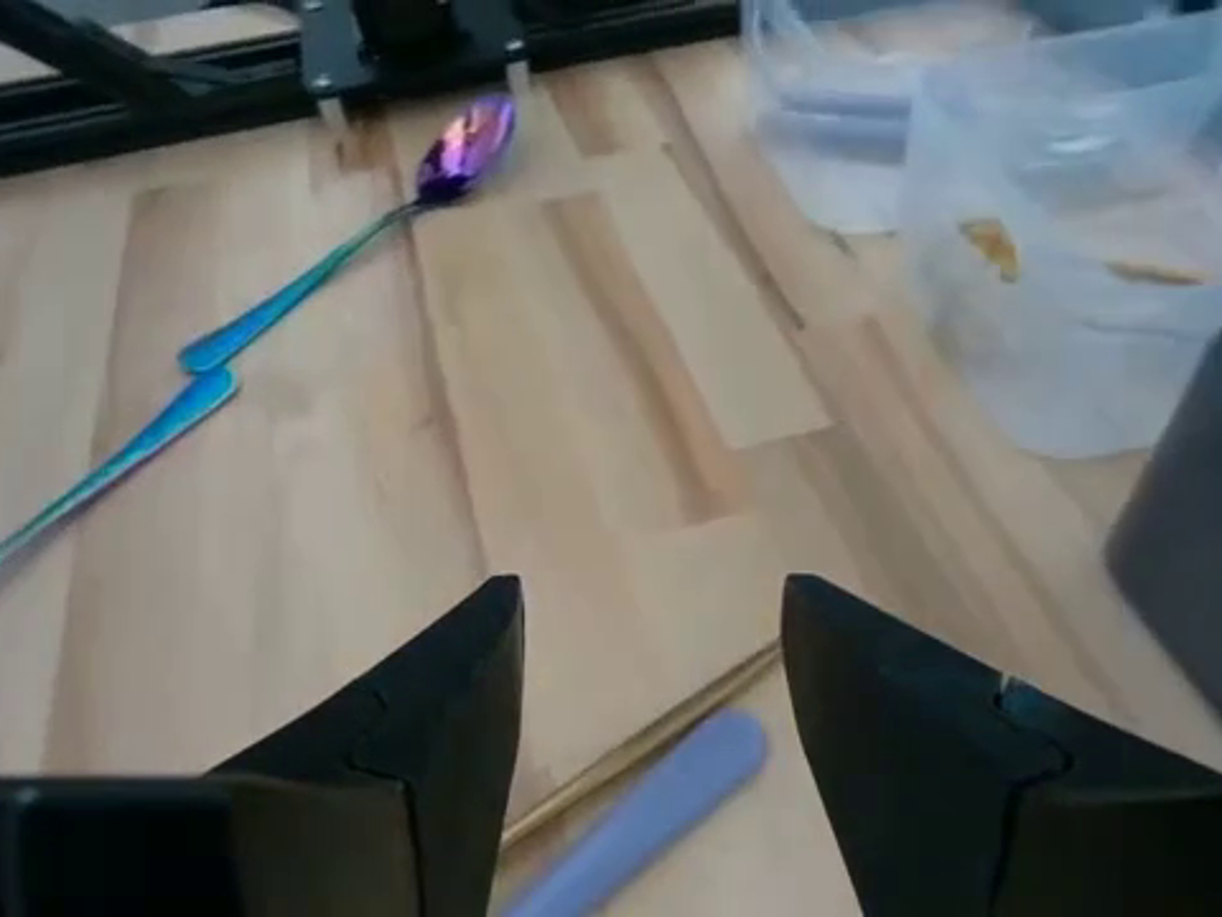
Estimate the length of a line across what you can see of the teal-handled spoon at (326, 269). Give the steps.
True size ≈ 19.0 cm
Edge pixels: (206, 371), (514, 112)
Apparent size = sqrt((514 - 206)^2 + (371 - 112)^2) = 402 px
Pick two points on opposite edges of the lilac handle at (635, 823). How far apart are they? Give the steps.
True size ≈ 1.6 cm
Edge pixels: (618, 804), (660, 851)
Apparent size = sqrt((660 - 618)^2 + (851 - 804)^2) = 63 px
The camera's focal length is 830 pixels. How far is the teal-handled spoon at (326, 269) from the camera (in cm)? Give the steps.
Distance = focal length * true size / apparent size = 830 * 19.0 / 402 = 39.2 cm
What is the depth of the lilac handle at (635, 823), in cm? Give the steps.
Distance = focal length * true size / apparent size = 830 * 1.6 / 63 = 21.1 cm
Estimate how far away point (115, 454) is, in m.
0.312
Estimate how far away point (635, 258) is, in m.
0.370
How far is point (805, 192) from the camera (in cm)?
39.1
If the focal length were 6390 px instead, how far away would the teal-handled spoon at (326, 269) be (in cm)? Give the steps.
Distance = focal length * true size / apparent size = 6390 * 19.0 / 402 = 302.0 cm
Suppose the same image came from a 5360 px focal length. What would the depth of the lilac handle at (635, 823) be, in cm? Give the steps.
Distance = focal length * true size / apparent size = 5360 * 1.6 / 63 = 136.1 cm
